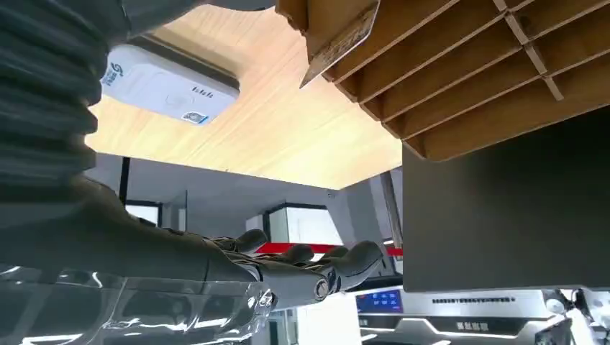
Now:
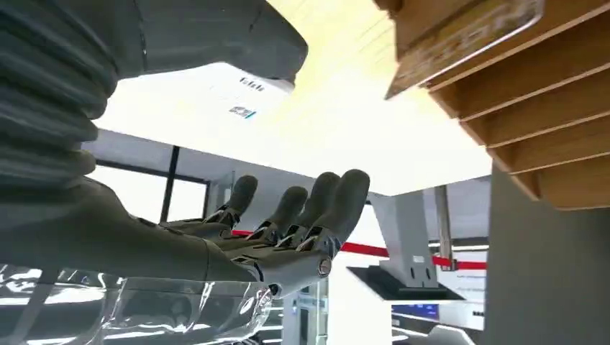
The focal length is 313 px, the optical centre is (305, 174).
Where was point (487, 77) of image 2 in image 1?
[372, 72]
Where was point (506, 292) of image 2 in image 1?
[416, 233]
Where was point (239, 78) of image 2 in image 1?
[191, 88]
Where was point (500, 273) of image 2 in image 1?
[411, 221]
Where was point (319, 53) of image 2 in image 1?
[257, 63]
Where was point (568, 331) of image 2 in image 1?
[453, 249]
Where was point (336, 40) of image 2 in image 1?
[269, 52]
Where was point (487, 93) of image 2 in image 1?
[373, 82]
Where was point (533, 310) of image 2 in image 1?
[433, 241]
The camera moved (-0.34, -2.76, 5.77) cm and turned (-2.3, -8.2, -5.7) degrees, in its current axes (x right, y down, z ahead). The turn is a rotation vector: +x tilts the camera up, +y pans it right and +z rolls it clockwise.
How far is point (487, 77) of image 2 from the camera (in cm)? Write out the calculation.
Match in image 1: (372, 72)
Lens distortion: small
With the camera's turn undone = (372, 72) rotated by (2.3, 8.2, 5.7) degrees = (433, 63)
Shift in x = 433 - 487 = -54 px
Pixels from centre = 433 - 305 = 128 px
Depth = (focal length · move right - pixels from centre · move ahead) / shift = (313 · (-0.34) - 128 · 5.77) / (-54) = (-106.42 - 738.56) / (-54) = -844.98 / (-54) = 15.6 cm
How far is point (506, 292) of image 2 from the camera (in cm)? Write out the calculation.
Match in image 1: (416, 233)
Lens distortion: small
With the camera's turn undone = (416, 233) rotated by (2.3, 8.2, 5.7) degrees = (462, 237)
Shift in y = 237 - 292 = -55 px
Pixels from centre = 237 - 174 = 63 px
Depth = (focal length · move down - pixels from centre · move ahead) / shift = (313 · (-2.76) - 63 · 5.77) / (-55) = (-863.88 - 363.51) / (-55) = -1227.39 / (-55) = 22.3 cm
